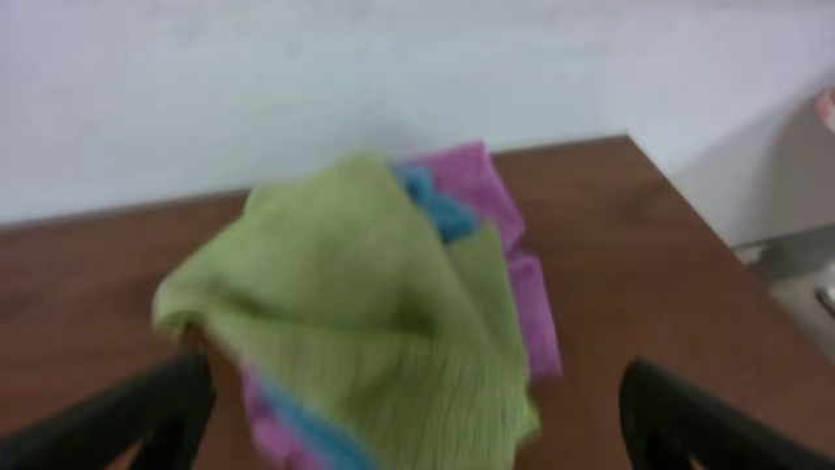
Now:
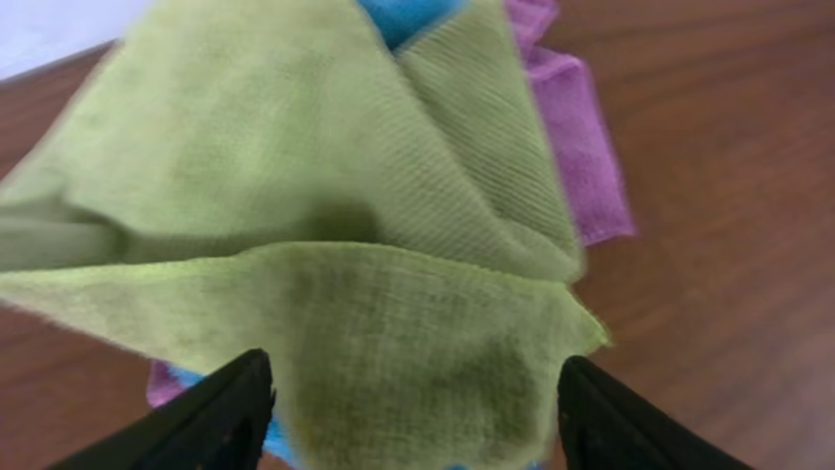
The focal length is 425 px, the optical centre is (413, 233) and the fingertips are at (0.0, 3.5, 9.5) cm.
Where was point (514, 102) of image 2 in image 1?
[500, 280]
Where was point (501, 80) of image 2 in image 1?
[495, 272]
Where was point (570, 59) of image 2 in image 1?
[532, 258]
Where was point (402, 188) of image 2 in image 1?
[446, 313]
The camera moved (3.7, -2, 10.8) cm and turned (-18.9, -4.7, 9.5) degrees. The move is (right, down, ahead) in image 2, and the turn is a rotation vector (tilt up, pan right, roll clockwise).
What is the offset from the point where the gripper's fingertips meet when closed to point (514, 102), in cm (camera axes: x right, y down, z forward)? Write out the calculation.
Same point in image 1: (500, 280)
Lens distortion: small, but the shift is too small to rely on once the turn is undone
Depth ≈ 12.4 cm
Right of the camera = (x − centre x) × depth ÷ focal length = (514 − 413) × 12.4 ÷ 425 = 2.9 cm
Down from the camera = (y − centre y) × depth ÷ focal length = (102 − 233) × 12.4 ÷ 425 = -3.8 cm
Offset = (right, down, depth) − fingertips = (2.9, -3.8, 12.4) − (0.0, 3.5, 9.5) = (2.9, -7.3, 2.9) cm
Would the fingertips close on that exact spot? no
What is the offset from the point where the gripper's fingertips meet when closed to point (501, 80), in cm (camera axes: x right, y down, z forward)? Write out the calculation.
Same point in image 1: (495, 272)
Lens distortion: small, but the shift is too small to rely on once the turn is undone
Depth ≈ 12.5 cm
Right of the camera = (x − centre x) × depth ÷ focal length = (501 − 413) × 12.5 ÷ 425 = 2.6 cm
Down from the camera = (y − centre y) × depth ÷ focal length = (80 − 233) × 12.5 ÷ 425 = -4.5 cm
Offset = (right, down, depth) − fingertips = (2.6, -4.5, 12.5) − (0.0, 3.5, 9.5) = (2.6, -8.0, 3.0) cm
Would the fingertips close on that exact spot? no
